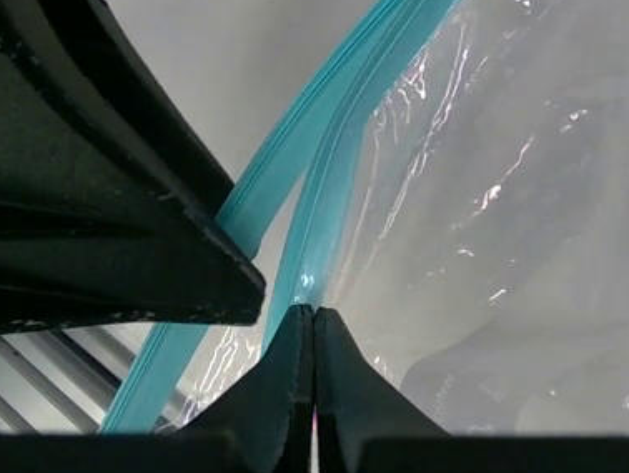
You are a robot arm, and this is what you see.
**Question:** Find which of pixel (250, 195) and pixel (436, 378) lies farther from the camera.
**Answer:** Pixel (436, 378), I'd say.

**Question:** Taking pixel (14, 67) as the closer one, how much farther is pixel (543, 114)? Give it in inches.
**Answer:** About 6.2 inches.

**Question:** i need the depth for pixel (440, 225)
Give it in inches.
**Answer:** I'd estimate 11.4 inches.

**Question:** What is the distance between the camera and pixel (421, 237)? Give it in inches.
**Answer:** The depth is 11.5 inches.

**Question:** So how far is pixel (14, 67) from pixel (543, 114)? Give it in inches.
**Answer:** About 8.6 inches, straight-line.

